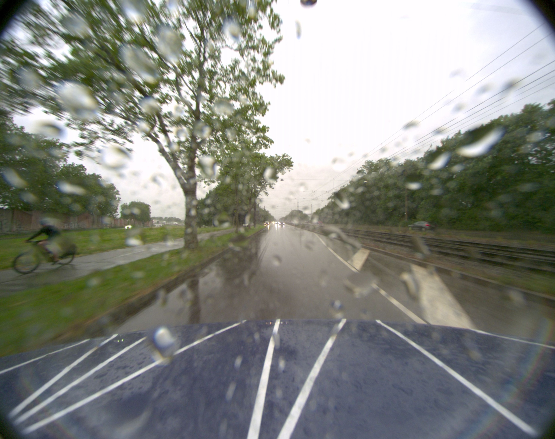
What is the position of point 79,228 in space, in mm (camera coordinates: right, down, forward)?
(-50174, 1606, 49039)

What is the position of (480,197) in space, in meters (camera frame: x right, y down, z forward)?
(26.71, -3.15, 25.75)

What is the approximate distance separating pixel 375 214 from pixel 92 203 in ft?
256

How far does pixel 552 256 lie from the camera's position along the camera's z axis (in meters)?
8.06

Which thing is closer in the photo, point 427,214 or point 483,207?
point 483,207

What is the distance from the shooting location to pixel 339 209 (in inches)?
2955

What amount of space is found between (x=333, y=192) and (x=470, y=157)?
51592 millimetres

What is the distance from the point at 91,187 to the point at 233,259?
5937 centimetres

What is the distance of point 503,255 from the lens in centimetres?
784

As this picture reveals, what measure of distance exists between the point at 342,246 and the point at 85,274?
11.5 meters

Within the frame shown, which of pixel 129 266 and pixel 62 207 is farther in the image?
pixel 62 207

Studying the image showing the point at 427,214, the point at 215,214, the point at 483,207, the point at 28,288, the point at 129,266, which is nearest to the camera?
the point at 28,288

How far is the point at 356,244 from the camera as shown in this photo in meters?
11.0

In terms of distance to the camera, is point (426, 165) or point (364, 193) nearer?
point (426, 165)

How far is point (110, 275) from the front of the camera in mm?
6314

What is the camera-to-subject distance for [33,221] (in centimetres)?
3515

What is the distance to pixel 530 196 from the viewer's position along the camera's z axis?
2077 centimetres

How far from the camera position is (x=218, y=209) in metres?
70.0

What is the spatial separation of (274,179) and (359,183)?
103 feet

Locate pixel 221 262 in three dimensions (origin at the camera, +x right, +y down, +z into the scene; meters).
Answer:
(-2.46, 1.72, 8.32)

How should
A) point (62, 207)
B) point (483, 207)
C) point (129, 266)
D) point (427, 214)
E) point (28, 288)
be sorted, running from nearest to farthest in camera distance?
point (28, 288), point (129, 266), point (483, 207), point (427, 214), point (62, 207)

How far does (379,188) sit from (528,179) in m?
28.3

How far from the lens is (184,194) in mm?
8652
